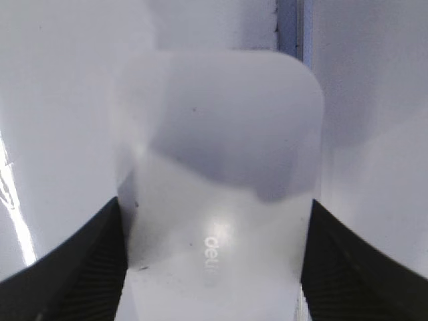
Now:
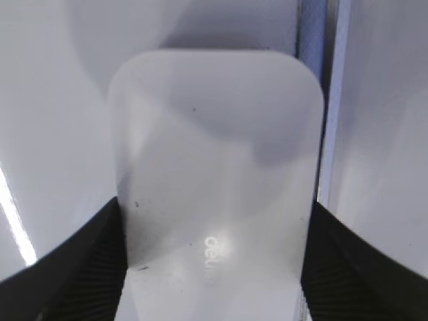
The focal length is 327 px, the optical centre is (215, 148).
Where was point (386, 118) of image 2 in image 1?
[354, 132]
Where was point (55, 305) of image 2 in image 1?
on the gripper
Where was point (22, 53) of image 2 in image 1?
[101, 85]
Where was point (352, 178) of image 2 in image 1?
[333, 179]
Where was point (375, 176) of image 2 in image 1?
[351, 177]
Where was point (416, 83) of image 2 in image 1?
[374, 105]
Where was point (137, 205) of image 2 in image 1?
moved
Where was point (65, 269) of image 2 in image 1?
on the gripper
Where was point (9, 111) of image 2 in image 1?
[87, 124]
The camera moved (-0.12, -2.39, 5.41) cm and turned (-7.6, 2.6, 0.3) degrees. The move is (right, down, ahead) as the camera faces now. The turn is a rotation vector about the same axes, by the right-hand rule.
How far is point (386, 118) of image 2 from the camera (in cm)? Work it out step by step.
In image 1: (354, 132)
Lens distortion: small
Without the rotation = (354, 132) rotated by (7.6, -2.6, -0.3) degrees = (339, 88)
Parallax in x = 339 - 386 = -47 px
Pixels from centre = 339 - 215 = 124 px
Depth = (focal length * move right - pixels from centre * move ahead) / parallax = (327 * (-0.12) - 124 * 5.41) / (-47) = (-39.24 - 670.84) / (-47) = -710.08 / (-47) = 15.1 cm
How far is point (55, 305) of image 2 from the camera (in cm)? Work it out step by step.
In image 1: it moves with the camera, so can't triangulate
Estimated depth ≈ 6.5 cm
